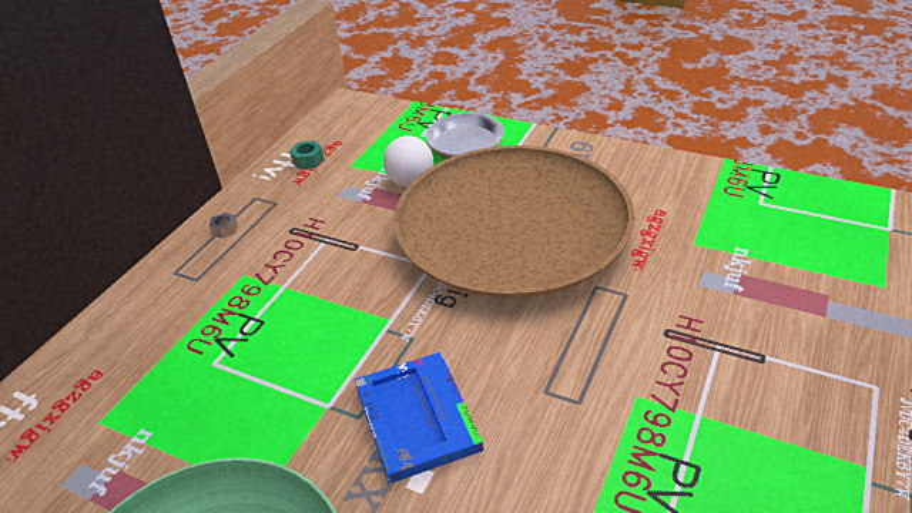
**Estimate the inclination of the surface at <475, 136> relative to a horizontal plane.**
roughly 0 deg

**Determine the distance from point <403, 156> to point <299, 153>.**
roughly 12.3 cm

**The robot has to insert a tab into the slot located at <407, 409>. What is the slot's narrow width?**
roughly 2.9 cm

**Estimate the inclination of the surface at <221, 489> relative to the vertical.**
roughly 34 deg

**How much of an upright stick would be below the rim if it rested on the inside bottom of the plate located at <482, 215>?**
roughly 2.0 cm

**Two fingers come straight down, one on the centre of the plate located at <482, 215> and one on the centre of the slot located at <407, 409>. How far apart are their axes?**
roughly 19.0 cm

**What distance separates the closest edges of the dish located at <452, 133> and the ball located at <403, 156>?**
roughly 1.7 cm

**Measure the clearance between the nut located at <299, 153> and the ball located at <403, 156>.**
roughly 7.1 cm

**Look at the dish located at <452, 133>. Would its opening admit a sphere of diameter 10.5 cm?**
no

